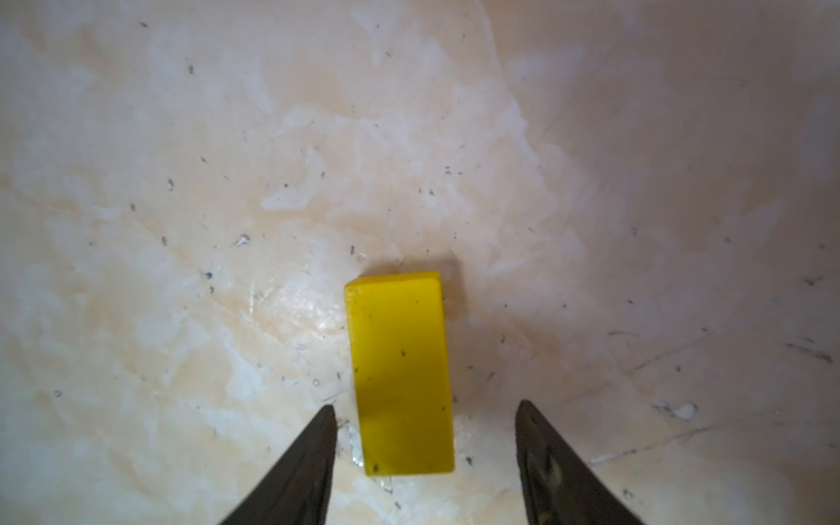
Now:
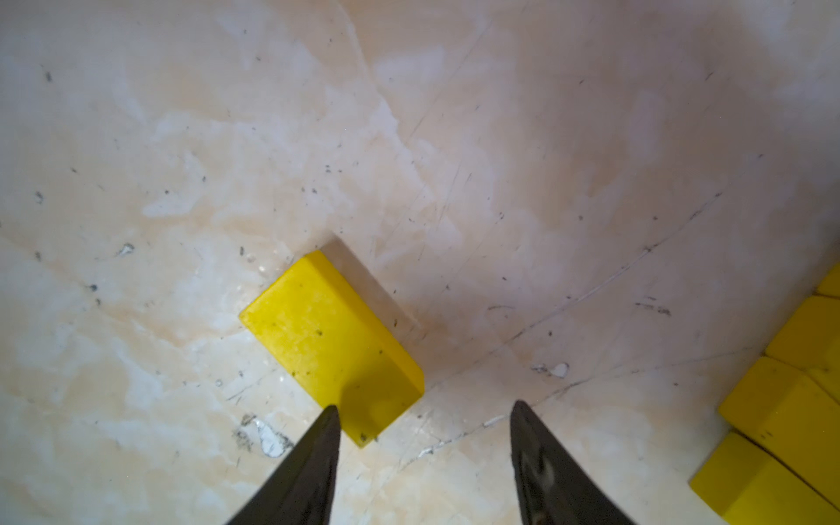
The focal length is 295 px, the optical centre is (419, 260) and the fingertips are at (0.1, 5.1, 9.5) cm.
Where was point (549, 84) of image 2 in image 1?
[702, 88]
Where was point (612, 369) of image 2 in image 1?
[750, 417]
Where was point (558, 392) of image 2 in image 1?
[682, 436]
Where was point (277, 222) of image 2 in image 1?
[390, 222]
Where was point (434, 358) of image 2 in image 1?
[542, 381]
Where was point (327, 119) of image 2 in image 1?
[452, 118]
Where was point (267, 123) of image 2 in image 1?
[390, 120]
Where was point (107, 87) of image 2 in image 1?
[241, 79]
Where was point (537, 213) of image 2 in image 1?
[676, 231]
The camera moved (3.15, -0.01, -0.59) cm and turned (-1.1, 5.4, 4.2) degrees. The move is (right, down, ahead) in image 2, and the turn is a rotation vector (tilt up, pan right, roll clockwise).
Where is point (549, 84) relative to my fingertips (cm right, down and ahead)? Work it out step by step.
Match in image 1: (702, 88)
Lens distortion: small
Without the rotation = (702, 88) rotated by (1.1, -5.4, -4.2) degrees = (644, 76)
Shift in x = 644 − 549 = 95 px
Pixels from centre = 644 − 419 = 225 px
Depth = (focal length × move right − pixels from centre × move ahead) / shift = (295 × 3.15 − 225 × (-0.59)) / 95 = (929.25 − (-132.75)) / 95 = 1062 / 95 = 11.2 cm
Right of the camera ≈ 4.9 cm
Down from the camera ≈ -6.2 cm
Offset = (right, down, depth) − fingertips = (4.9, -6.2, 11.2) − (0.1, 5.1, 9.5) = (4.8, -11.3, 1.7) cm
Between the fingers? no
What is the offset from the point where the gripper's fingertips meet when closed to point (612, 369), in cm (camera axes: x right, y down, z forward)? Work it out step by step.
Match in image 1: (750, 417)
Lens distortion: small
Without the rotation = (750, 417) rotated by (1.1, -5.4, -4.2) degrees = (700, 375)
Shift in x = 700 − 612 = 88 px
Pixels from centre = 700 − 419 = 281 px
Depth = (focal length × move right − pixels from centre × move ahead) / shift = (295 × 3.15 − 281 × (-0.59)) / 88 = (929.25 − (-165.79)) / 88 = 1095.04 / 88 = 12.4 cm
Right of the camera ≈ 8.1 cm
Down from the camera ≈ 4.3 cm
Offset = (right, down, depth) − fingertips = (8.1, 4.3, 12.4) − (0.1, 5.1, 9.5) = (8.0, -0.8, 2.9) cm
Between the fingers? no
